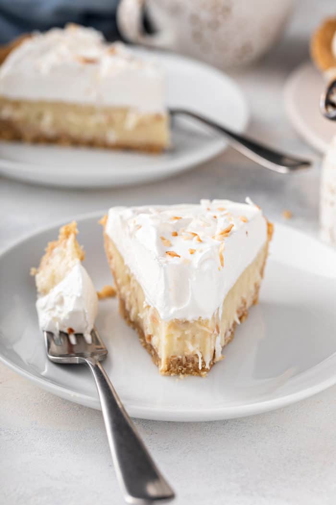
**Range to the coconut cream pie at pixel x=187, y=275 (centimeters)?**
Estimated at 57.4 centimeters.

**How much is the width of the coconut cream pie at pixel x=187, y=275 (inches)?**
Maybe 4.0 inches.

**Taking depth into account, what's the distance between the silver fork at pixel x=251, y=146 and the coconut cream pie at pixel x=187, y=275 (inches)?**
It's about 10.3 inches.

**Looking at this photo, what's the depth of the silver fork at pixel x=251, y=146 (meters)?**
It's roughly 0.810 meters from the lens.

